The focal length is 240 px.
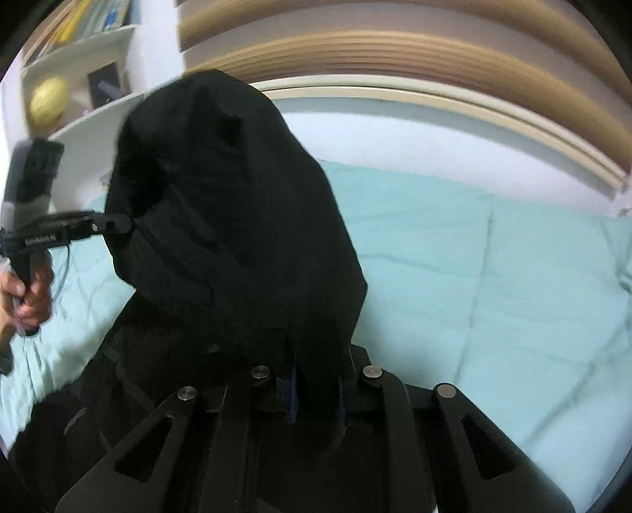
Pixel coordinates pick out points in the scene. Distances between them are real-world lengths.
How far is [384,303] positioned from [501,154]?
43.7cm

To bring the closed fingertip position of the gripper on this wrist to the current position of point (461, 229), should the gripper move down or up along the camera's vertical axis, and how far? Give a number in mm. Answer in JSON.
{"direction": "up", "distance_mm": 98}

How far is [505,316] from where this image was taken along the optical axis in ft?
0.865

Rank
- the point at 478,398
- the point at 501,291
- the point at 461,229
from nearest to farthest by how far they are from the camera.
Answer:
the point at 478,398 < the point at 501,291 < the point at 461,229

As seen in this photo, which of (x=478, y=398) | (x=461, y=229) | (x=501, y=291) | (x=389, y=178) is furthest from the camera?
(x=389, y=178)

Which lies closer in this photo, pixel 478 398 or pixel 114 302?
pixel 478 398

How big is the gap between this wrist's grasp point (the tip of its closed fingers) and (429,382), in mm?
206

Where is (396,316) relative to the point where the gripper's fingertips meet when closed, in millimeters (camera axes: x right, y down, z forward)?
(114, 35, 186)

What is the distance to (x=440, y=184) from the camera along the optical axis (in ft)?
1.460

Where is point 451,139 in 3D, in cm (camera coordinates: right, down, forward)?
(30.5, -27.5, 42.0)

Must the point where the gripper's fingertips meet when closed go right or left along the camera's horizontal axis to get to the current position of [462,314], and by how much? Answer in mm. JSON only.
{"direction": "right", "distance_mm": 212}

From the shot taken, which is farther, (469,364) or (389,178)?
(389,178)

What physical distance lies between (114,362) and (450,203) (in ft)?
2.058

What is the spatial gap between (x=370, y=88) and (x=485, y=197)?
32.8 cm

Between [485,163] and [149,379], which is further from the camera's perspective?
[485,163]

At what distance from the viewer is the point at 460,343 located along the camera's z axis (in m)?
0.267

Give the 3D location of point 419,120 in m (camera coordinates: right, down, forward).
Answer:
(0.235, -0.316, 0.427)

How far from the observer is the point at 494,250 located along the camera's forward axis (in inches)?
12.79

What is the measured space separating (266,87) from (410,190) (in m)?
0.438

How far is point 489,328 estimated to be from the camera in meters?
0.265

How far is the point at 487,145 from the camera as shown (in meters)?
0.382

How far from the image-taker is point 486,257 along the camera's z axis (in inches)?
12.83

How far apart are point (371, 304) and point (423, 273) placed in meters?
0.103

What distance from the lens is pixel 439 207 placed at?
0.407 meters

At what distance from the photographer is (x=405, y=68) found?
1.123 ft

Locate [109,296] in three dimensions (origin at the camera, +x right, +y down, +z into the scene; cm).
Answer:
(-39.6, 6.2, 34.8)

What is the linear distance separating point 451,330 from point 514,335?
10.2 cm
